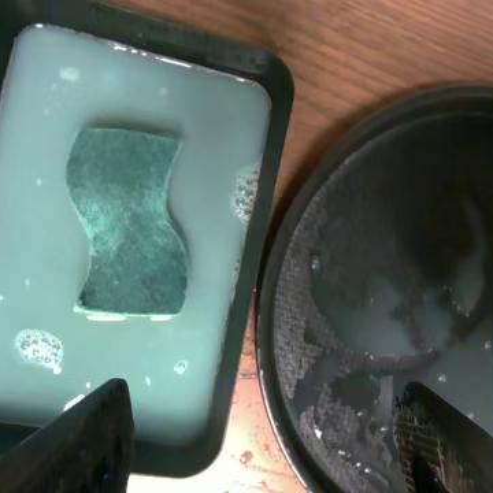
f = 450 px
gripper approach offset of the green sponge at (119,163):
8 in
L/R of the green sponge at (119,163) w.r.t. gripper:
Left
